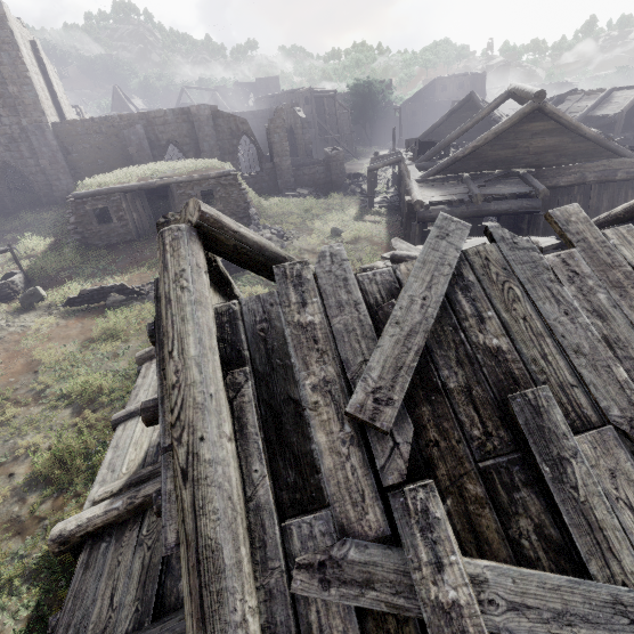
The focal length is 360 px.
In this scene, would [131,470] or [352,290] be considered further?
[131,470]

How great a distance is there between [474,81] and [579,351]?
217 feet

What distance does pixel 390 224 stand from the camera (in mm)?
21460

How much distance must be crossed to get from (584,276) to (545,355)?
3.52 ft

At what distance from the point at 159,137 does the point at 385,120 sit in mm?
56868

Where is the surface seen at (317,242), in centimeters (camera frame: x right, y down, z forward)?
(4, -392, 1925)

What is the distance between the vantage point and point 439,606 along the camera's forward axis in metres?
2.35

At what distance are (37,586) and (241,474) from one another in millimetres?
7356

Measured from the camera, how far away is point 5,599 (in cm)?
689

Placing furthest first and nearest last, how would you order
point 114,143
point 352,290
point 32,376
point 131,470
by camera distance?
point 114,143 > point 32,376 > point 131,470 > point 352,290

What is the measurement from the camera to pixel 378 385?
2981 millimetres

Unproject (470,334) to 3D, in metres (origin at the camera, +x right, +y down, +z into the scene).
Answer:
(1.43, 0.17, 3.38)

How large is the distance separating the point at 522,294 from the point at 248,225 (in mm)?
19602

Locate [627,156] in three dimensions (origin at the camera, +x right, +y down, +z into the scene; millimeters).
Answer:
(12326, -6345, 14298)

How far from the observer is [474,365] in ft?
10.6

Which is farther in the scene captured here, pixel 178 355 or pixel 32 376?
pixel 32 376

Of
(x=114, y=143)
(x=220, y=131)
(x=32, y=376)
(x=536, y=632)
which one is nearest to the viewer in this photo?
(x=536, y=632)

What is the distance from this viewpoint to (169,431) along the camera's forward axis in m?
2.93

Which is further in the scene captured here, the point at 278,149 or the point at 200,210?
the point at 278,149

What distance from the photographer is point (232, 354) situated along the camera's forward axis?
332 centimetres

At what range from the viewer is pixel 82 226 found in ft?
63.2

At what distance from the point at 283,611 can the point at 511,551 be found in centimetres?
165

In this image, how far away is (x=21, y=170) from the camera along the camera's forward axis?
24.0m
